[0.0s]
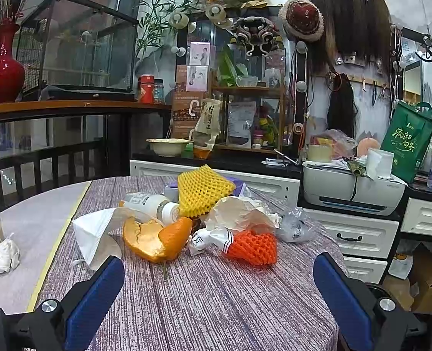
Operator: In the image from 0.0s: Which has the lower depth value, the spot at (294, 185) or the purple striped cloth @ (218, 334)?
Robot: purple striped cloth @ (218, 334)
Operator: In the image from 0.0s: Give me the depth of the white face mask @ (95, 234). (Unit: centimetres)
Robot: 28
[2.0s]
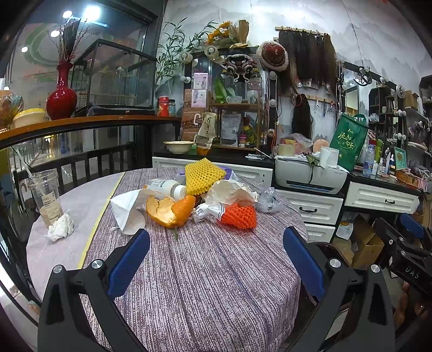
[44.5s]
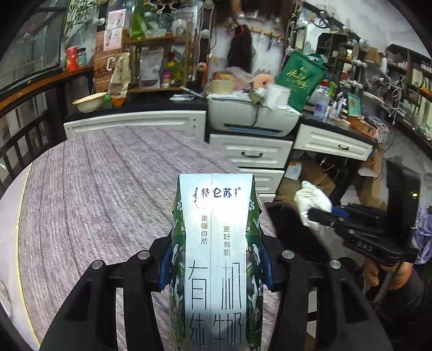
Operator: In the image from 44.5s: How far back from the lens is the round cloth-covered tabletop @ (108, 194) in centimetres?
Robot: 26
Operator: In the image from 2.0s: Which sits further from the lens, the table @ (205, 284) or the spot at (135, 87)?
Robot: spot at (135, 87)
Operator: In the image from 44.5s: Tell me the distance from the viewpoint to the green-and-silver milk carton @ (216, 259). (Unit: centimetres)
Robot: 7
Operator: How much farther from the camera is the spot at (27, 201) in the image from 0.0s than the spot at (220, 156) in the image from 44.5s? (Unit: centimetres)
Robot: 11
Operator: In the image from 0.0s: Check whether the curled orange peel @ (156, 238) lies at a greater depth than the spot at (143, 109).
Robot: No
